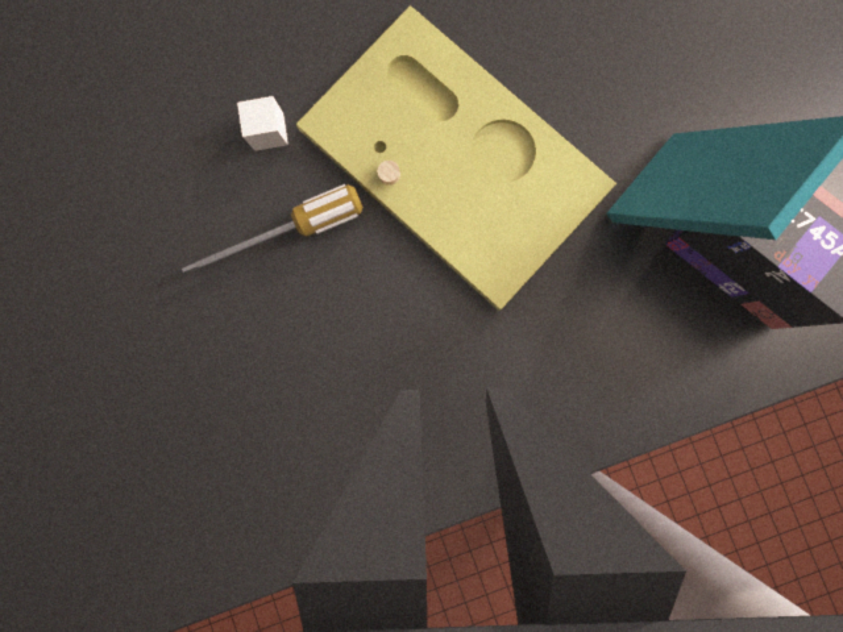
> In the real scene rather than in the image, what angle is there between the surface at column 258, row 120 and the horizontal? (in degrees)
About 0 deg
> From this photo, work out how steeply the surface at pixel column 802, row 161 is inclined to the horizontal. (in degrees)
About 61 deg
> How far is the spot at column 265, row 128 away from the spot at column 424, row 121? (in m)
About 0.101 meters
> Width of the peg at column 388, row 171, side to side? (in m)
About 0.014 meters
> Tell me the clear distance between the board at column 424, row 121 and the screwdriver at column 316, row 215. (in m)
About 0.005 meters
